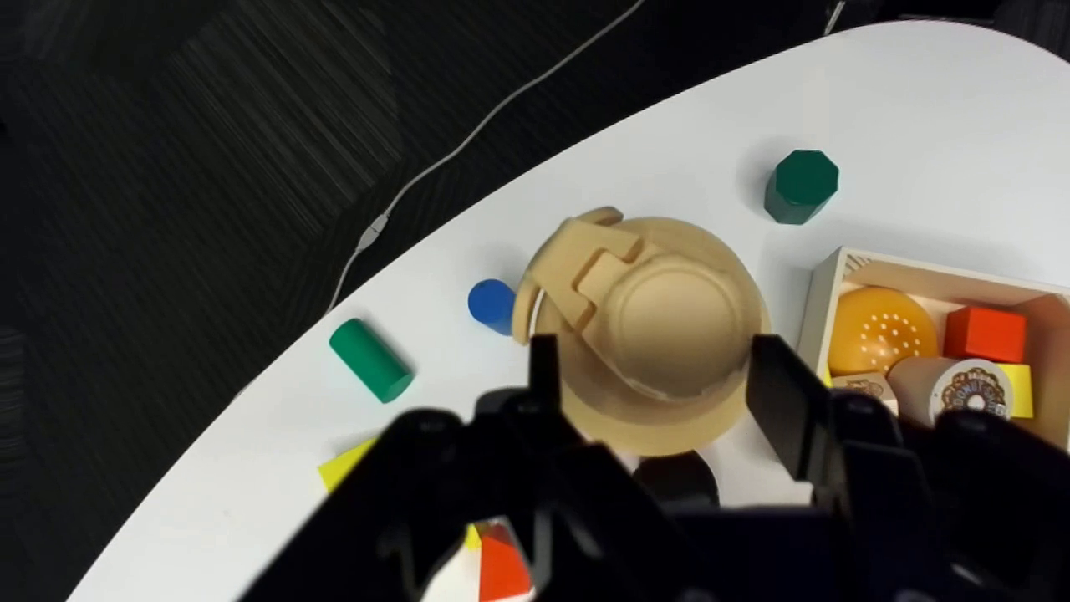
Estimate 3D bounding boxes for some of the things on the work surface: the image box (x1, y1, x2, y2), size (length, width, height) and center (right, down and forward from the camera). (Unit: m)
- dark green octagonal block: [764, 150, 839, 225]; [0.041, 0.036, 0.036]; [0.170, -0.072, 0.398] m

